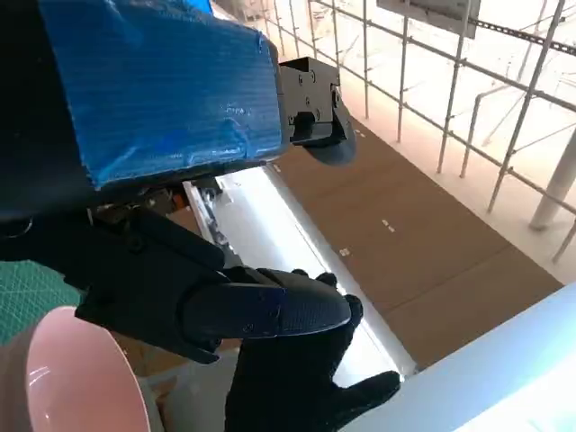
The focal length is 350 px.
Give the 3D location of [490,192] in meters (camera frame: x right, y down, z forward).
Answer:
(1.604, -0.205, 2.756)

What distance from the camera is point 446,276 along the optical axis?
1.923 meters

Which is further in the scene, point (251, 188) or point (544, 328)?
point (251, 188)

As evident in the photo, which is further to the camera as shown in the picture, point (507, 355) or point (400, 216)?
point (400, 216)

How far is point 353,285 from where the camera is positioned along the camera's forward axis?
2.044 meters

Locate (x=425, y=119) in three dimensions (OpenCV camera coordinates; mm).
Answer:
(1236, -885, 3142)

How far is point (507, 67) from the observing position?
7.921ft

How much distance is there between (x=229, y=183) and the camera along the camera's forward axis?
3333mm

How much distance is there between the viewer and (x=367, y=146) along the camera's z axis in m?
2.833

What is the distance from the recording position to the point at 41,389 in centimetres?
35.4

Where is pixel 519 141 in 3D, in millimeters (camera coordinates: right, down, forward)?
(1685, -554, 2530)

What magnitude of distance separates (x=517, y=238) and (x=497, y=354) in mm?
1851

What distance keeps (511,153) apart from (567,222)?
0.580 meters

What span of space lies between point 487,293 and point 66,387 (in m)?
1.930

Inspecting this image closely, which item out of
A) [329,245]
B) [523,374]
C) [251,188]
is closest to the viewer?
[523,374]

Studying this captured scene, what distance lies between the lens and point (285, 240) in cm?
272.9

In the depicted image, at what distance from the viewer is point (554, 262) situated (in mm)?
2247

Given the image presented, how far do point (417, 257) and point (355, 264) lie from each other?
0.352 meters

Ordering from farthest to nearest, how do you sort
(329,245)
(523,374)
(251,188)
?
(251,188), (329,245), (523,374)

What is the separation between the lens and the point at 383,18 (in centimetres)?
320.9

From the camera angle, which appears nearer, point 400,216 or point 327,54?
point 400,216

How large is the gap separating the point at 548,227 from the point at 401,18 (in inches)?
80.98

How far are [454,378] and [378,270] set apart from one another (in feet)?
3.797
